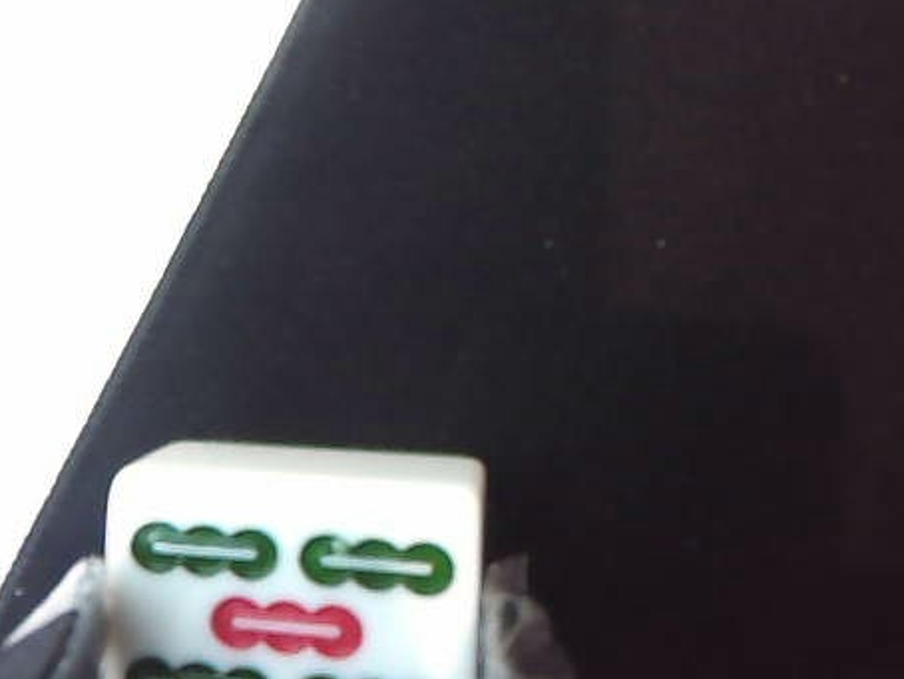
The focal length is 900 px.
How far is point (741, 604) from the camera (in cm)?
11.6
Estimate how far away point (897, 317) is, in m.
0.113
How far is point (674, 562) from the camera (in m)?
0.117
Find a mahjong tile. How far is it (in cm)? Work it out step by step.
Position in the image: (293, 586)
Endpoints: (111, 583), (479, 591)
Apparent size = sqrt((479 - 111)^2 + (591 - 583)^2) = 368 px
Real size ≈ 4.0 cm
Distance from the camera = focal length * real size / apparent size = 900 * 4.0 / 368 = 9.8 cm
